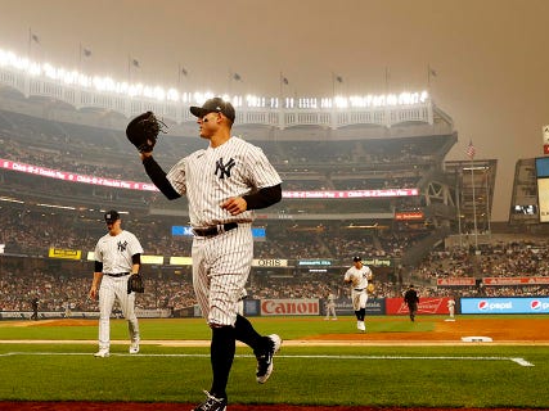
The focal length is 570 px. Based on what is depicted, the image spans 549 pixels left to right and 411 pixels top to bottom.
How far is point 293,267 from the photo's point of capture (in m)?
57.0

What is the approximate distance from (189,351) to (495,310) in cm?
3024

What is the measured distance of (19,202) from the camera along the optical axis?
5129 centimetres

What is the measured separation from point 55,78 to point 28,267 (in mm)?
20095

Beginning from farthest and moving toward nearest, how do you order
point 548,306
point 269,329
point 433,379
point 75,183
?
point 75,183 → point 548,306 → point 269,329 → point 433,379

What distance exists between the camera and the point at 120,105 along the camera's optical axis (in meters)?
63.8

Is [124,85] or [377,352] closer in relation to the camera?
[377,352]

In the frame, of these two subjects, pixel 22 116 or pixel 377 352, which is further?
pixel 22 116

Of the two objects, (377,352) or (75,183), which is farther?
(75,183)

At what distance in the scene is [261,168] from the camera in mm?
4651

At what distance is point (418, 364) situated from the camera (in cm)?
748

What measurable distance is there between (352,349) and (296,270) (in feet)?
163

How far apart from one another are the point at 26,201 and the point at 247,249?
50490 millimetres

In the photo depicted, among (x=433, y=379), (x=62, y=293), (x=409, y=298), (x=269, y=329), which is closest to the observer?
(x=433, y=379)

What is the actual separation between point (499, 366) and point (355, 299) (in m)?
10.8

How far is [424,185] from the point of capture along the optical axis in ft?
223

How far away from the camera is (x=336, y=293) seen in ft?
172

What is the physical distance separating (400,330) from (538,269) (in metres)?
35.6

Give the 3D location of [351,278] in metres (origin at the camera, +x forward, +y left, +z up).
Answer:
(17.08, -2.32, -2.18)

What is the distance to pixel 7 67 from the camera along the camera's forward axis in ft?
183

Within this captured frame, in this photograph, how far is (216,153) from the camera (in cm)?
484

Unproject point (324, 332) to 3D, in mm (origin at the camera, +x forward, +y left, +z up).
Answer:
(17689, -1558, -3918)

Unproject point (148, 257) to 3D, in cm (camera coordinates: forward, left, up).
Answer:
(5281, 1138, -472)
